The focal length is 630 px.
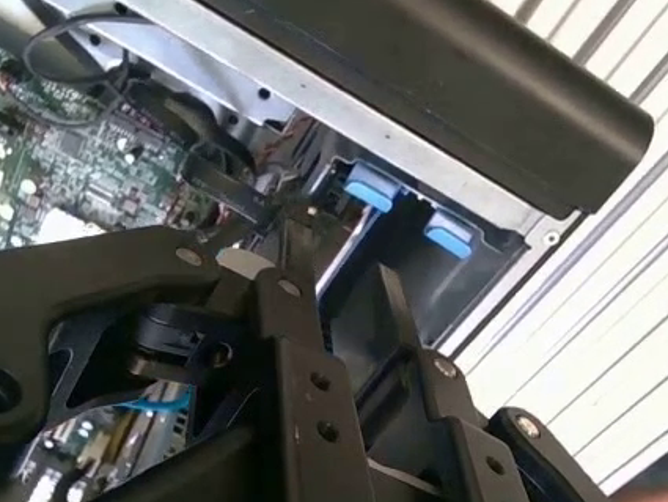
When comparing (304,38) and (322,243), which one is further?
(322,243)

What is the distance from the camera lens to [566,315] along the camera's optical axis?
0.403 metres

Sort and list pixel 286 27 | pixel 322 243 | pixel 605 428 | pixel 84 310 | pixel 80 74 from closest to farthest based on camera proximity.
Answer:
pixel 84 310, pixel 286 27, pixel 322 243, pixel 80 74, pixel 605 428

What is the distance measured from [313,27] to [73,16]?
0.120 m

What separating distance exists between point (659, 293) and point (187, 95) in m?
0.305

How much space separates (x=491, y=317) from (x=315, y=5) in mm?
115

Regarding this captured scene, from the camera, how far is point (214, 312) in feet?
0.380

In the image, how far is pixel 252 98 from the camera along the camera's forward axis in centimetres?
25.0

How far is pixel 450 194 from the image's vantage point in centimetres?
19.1

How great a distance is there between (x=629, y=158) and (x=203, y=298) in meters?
0.134

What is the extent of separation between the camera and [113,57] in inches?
13.09

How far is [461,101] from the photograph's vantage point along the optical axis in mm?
177

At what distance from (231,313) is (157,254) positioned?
18 millimetres

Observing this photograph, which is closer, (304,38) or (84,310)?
(84,310)

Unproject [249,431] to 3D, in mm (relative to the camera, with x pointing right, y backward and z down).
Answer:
(-12, -87, 26)

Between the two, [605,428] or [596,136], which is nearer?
[596,136]

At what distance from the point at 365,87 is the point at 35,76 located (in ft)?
0.764

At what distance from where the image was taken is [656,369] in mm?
421

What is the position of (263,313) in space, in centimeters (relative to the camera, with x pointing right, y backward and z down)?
(-1.3, -11.2, 1.2)

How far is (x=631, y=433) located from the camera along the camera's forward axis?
1.489ft

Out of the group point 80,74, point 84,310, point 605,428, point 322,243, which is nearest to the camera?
point 84,310

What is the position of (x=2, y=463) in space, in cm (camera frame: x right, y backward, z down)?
(-3.7, -6.6, 2.3)

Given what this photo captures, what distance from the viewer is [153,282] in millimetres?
104
